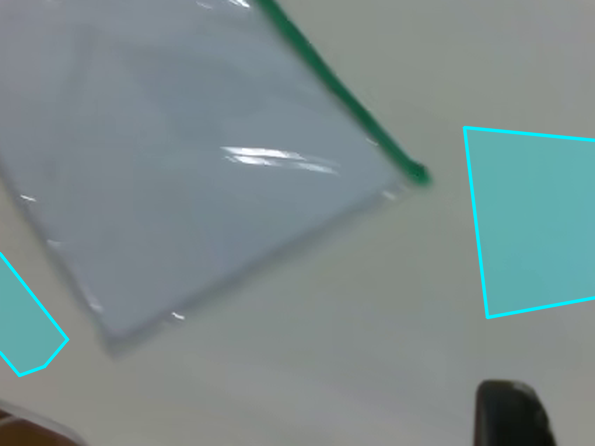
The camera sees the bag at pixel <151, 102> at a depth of 55 centimeters.
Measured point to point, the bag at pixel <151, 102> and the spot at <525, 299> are 26 centimeters apart.
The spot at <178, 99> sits 55 centimeters from the camera.
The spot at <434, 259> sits 50 centimeters from the camera.
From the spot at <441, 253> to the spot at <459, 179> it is 6 centimeters.
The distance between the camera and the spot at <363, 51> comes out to 59 centimeters.
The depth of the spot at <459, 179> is 53 centimeters.
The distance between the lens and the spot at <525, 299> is 49 centimeters.
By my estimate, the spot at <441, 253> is 50 centimeters from the camera.
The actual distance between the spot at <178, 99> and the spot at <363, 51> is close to 13 centimeters.
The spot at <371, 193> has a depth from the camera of 52 centimeters.
